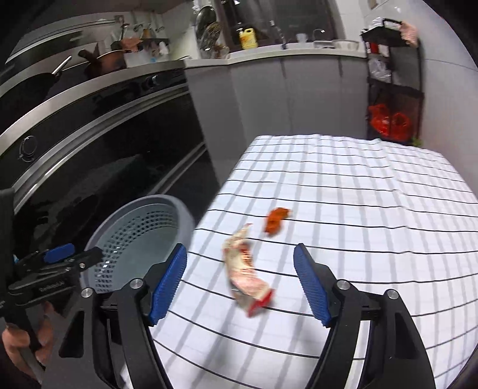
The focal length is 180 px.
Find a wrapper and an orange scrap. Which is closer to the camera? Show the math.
Wrapper: pixel (245, 275), depth ≈ 18.9 cm
Orange scrap: pixel (276, 220), depth ≈ 26.2 cm
Comparison: 18.9 < 26.2
Closer: wrapper
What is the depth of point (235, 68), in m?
0.952
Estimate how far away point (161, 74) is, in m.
0.503
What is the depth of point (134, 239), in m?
0.411
